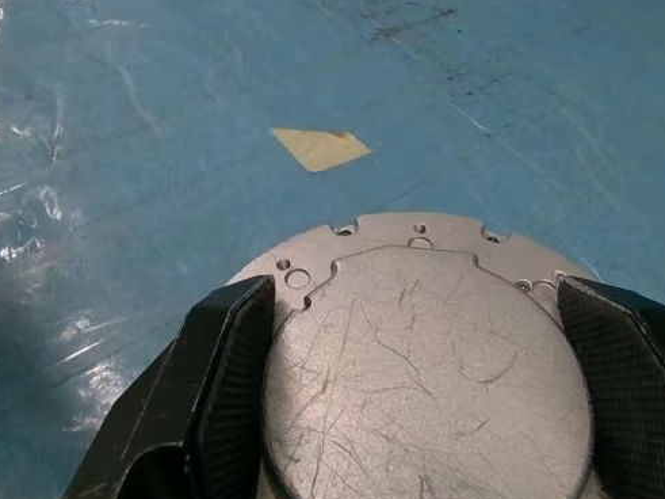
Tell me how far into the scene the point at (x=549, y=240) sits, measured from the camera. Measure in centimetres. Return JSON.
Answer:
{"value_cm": 15.3}
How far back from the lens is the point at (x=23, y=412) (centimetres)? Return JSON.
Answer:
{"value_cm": 12.4}
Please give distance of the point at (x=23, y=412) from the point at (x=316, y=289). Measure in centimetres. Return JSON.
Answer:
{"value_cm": 7.6}
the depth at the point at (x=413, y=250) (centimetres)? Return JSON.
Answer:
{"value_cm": 10.6}
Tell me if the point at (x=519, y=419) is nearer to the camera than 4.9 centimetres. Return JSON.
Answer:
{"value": false}
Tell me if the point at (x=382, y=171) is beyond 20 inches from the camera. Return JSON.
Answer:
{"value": false}
